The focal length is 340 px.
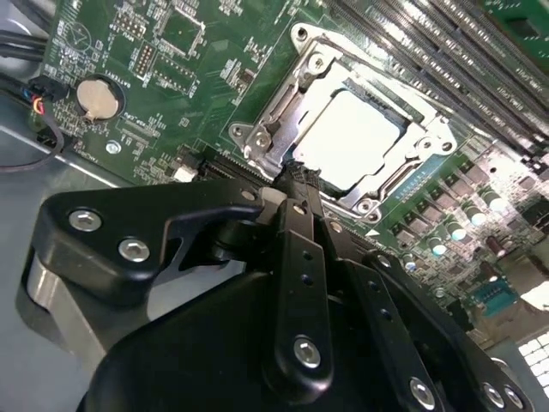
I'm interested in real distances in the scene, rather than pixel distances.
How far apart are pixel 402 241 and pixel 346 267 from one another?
0.424 feet

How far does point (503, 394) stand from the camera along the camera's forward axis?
7.9 centimetres

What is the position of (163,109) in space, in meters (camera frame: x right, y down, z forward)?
(-0.056, -0.048, 0.172)

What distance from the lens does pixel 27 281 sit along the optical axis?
0.246 ft

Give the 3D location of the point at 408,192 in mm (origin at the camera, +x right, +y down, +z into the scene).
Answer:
(77, -7, 193)

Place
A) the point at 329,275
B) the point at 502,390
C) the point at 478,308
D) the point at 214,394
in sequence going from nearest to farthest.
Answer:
the point at 214,394 → the point at 502,390 → the point at 329,275 → the point at 478,308

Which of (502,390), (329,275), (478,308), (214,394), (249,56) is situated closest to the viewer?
(214,394)

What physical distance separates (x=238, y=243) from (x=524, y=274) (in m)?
0.19

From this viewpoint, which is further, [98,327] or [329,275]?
[329,275]

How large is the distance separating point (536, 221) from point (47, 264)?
0.771 feet

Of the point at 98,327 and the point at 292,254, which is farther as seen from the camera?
the point at 292,254

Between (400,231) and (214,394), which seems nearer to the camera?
(214,394)

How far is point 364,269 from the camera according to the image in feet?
0.33

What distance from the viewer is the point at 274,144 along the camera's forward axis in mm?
173

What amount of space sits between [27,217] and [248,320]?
5.08 inches

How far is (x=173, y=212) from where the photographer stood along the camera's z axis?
8.6 centimetres

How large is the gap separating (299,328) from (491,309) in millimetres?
221

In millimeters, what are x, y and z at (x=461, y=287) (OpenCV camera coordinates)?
(130, 57, 232)

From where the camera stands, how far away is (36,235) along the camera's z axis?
0.225ft

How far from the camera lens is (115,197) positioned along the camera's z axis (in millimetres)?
81

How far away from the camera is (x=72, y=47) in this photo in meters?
0.16

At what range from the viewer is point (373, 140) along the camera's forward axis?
0.17 m

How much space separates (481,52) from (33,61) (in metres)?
0.22
